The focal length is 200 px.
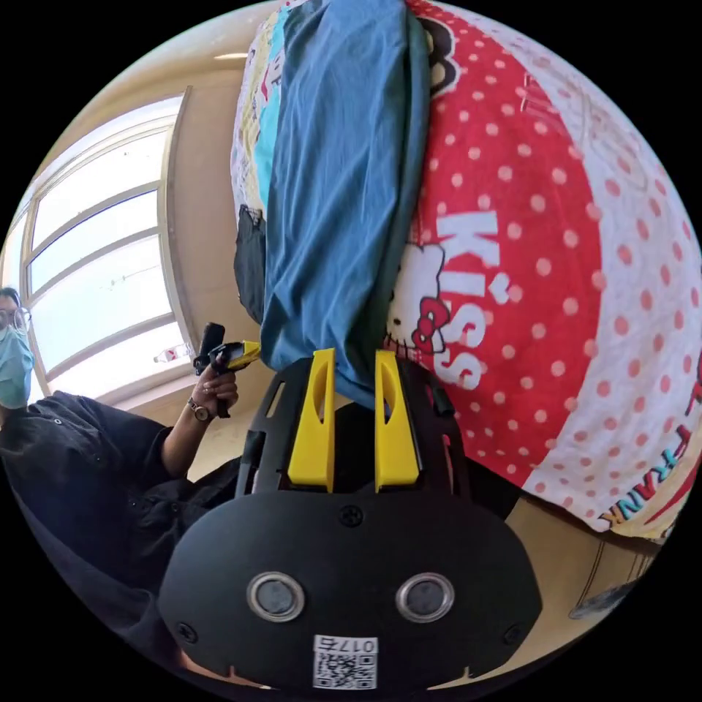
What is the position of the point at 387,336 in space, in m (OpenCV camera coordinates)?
(0.042, -0.025, 0.208)

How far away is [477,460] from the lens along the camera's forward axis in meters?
0.175

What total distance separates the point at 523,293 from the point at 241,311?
1.340 m

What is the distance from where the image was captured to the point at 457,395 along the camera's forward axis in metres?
0.166

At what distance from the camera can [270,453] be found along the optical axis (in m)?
0.067

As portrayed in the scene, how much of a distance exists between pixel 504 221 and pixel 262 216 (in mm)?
569

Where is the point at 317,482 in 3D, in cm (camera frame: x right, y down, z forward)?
(-1.0, 4.0, 6.0)

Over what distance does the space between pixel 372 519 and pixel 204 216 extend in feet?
4.401

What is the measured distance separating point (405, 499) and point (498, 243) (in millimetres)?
139

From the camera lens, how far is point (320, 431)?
0.074 metres

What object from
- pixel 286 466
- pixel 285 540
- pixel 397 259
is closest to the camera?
pixel 285 540

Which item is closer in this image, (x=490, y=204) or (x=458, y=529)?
(x=458, y=529)

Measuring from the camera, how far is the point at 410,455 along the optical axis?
6.6 cm

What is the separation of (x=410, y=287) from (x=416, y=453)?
0.136m

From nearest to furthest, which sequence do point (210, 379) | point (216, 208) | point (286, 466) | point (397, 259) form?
1. point (286, 466)
2. point (397, 259)
3. point (210, 379)
4. point (216, 208)

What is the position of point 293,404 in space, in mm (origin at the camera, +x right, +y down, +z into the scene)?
(-23, 19, 86)

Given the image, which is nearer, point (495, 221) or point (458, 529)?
point (458, 529)

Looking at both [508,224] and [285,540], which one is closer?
[285,540]

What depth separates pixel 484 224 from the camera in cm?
9.3

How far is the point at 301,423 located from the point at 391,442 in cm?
3.5

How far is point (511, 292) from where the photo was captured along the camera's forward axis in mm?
98

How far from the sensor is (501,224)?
0.084 m

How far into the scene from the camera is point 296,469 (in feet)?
0.204
